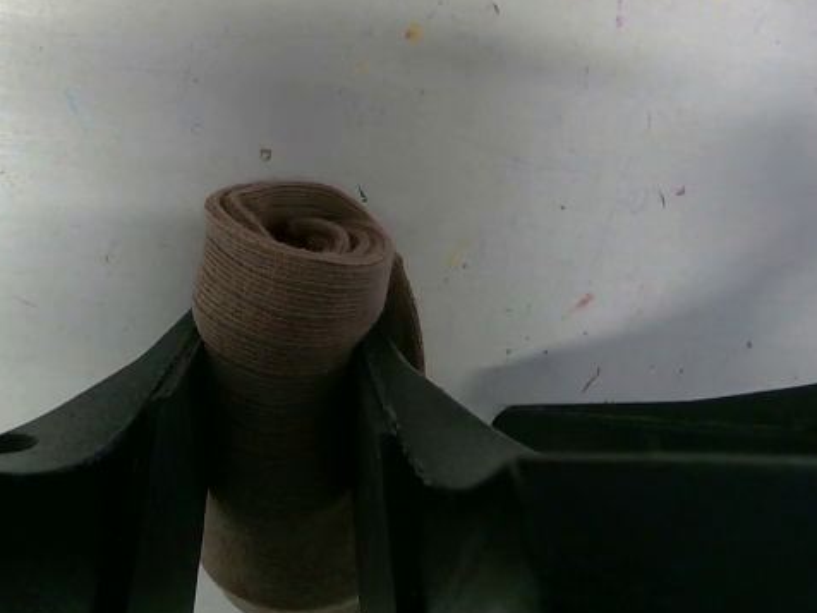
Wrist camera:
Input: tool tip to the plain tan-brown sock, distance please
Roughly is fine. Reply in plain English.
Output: Around 0.04 m, I'd say.
